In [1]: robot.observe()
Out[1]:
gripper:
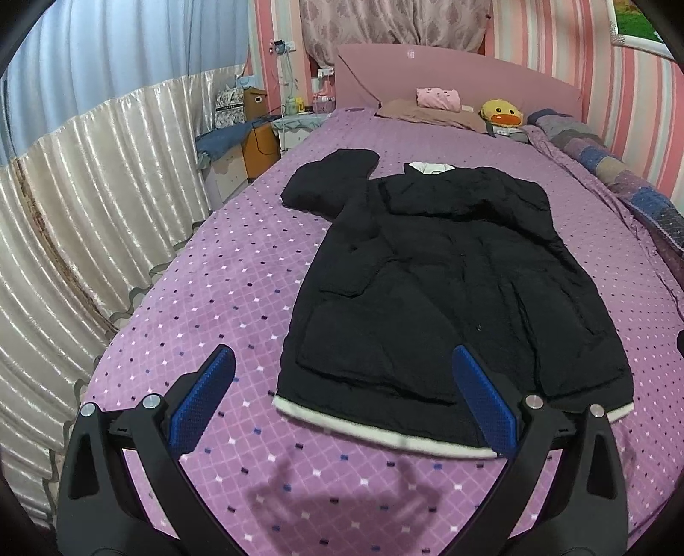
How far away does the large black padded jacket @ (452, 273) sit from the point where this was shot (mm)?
It's roughly 428 millimeters from the lens.
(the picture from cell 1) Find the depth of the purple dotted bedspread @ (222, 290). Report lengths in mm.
476 millimeters from the camera.
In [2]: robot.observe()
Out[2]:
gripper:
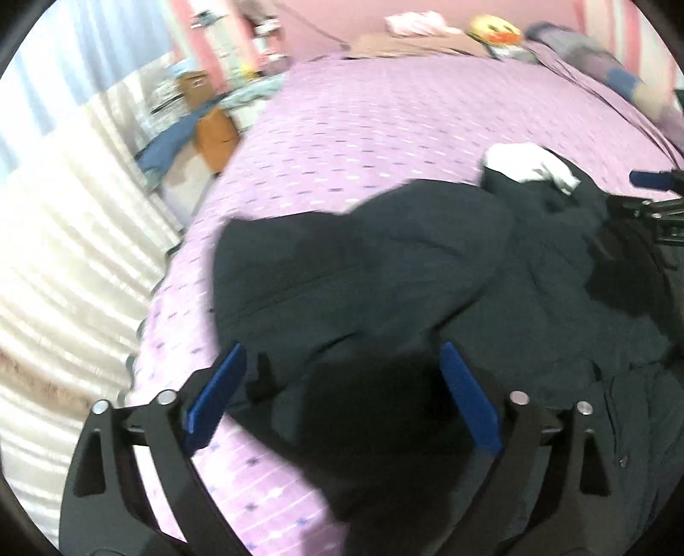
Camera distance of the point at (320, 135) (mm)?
It's roughly 569 millimeters from the lens.
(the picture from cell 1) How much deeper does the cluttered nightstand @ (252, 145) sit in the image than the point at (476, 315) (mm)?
The cluttered nightstand @ (252, 145) sits 1522 millimeters further back.
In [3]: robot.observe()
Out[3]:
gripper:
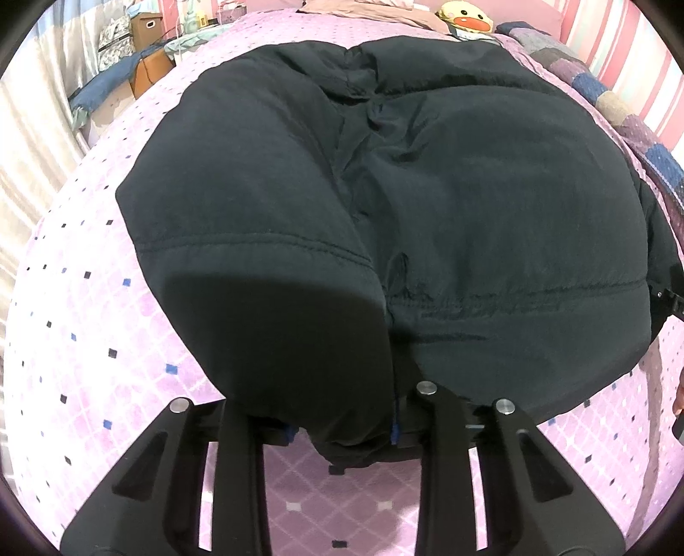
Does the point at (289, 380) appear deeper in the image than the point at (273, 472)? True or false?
false
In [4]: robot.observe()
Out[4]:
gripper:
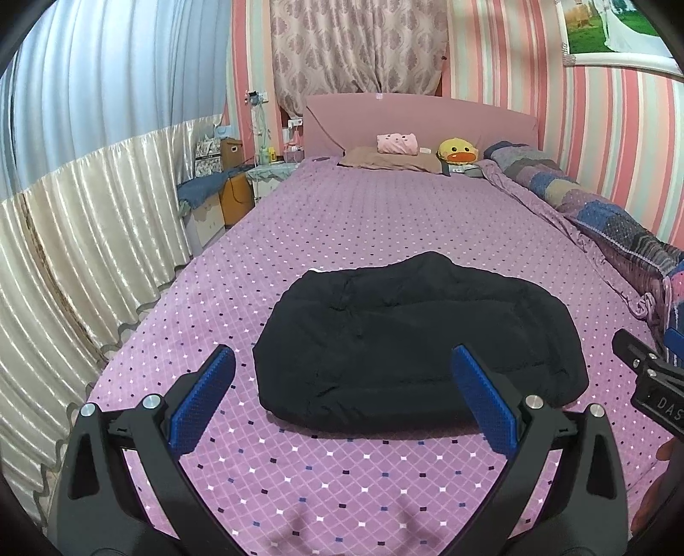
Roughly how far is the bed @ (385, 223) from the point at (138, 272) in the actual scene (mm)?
Estimated: 1527 millimeters.
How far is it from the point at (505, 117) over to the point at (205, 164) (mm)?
~2722 millimeters
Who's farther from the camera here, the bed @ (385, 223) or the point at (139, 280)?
The point at (139, 280) is further.
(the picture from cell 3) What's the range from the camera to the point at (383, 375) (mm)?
Approximately 76 millimeters.
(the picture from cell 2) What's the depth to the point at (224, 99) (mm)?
The depth is 1347 millimeters.
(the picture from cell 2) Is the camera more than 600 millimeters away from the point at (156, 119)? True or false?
true
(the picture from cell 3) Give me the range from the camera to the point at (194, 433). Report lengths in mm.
I'd say 64 millimeters.
